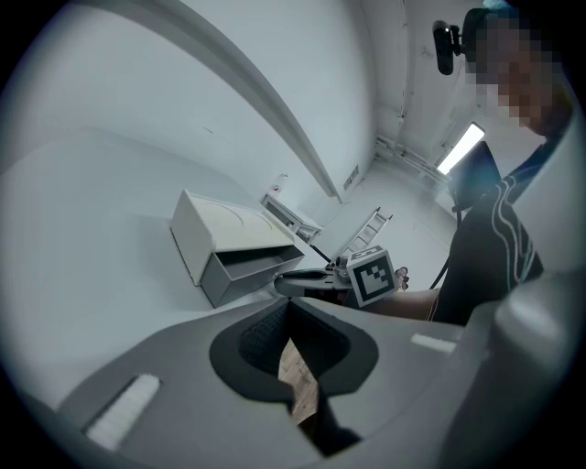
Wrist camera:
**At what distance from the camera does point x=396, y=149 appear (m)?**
2.22 m.

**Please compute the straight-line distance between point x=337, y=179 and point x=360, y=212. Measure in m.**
1.33 m.

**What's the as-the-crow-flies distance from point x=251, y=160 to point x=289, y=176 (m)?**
0.59 m.

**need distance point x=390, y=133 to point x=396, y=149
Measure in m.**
0.40 m.

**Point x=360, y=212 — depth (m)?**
3.19 m.

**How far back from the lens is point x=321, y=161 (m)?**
1.62 m.

